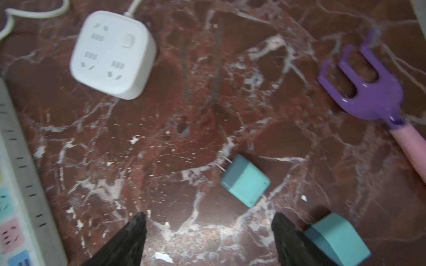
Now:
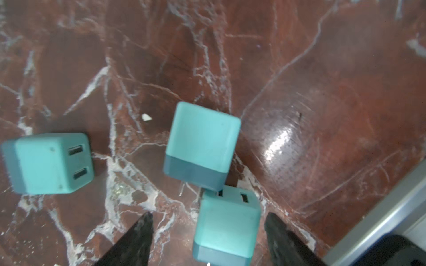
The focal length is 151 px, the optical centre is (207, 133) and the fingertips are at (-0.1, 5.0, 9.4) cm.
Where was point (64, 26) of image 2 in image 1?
[297, 125]
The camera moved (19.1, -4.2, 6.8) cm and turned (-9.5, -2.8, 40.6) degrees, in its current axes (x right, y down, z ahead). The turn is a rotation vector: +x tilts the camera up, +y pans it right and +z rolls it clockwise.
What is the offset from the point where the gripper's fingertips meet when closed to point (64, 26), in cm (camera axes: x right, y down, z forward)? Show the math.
Same point in image 1: (297, 125)
Lens distortion: small
Corrected for the turn = (297, 125) rotated by (9.5, 2.8, -40.6) degrees = (274, 36)
Shift in x = 274 - 64 = 210 px
Pixels from centre = 274 - 207 = 67 px
Depth = (focal length · move right - pixels from centre · move ahead) / shift = (151 · 19.1 - 67 · 6.8) / 210 = (2884.1 - 455.6) / 210 = 2428.5 / 210 = 11.6 cm
Right of the camera ≈ -11.0 cm
Down from the camera ≈ -7.8 cm
Offset = (right, down, depth) - fingertips = (-11.0, -7.8, 11.6) - (-0.1, 5.0, 9.4) = (-10.9, -12.8, 2.2) cm
Would closing now pinch that exact spot? no
